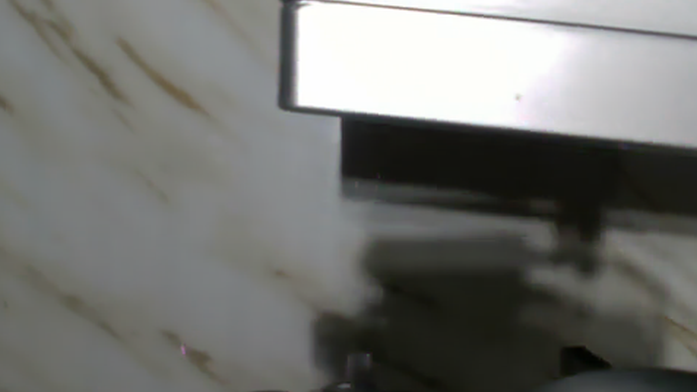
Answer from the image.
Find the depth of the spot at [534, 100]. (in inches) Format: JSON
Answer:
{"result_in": 5.8}
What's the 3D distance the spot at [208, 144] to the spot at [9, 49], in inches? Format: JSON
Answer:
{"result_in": 5.4}
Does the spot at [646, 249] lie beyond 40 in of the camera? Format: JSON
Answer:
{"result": false}
